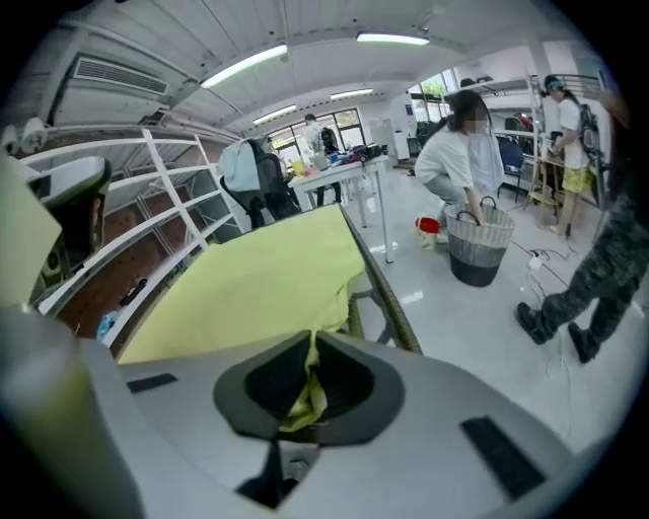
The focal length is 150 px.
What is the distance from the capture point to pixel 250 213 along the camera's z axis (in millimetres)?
1269

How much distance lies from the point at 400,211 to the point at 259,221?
5.765ft

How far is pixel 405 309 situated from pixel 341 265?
779mm

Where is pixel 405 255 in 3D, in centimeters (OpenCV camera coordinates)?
(73.0, -2.7, 116.3)

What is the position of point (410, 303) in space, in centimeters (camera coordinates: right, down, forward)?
(56.5, 26.9, 82.5)

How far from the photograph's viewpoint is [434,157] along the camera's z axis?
2.681ft

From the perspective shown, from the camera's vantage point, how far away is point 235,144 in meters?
0.84

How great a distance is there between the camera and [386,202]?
88.4cm

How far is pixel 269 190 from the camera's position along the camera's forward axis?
44.30 inches

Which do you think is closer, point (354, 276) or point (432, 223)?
point (354, 276)

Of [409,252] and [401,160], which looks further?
[401,160]

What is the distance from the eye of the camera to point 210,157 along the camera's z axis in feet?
9.15

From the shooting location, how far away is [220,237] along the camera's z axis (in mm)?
2481

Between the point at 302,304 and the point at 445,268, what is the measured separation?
3.863ft

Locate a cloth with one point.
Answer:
(265, 285)

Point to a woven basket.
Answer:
(477, 248)

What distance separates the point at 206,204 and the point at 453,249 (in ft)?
10.42

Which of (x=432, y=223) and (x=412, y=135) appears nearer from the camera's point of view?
(x=432, y=223)

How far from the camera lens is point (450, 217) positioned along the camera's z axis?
71.2cm
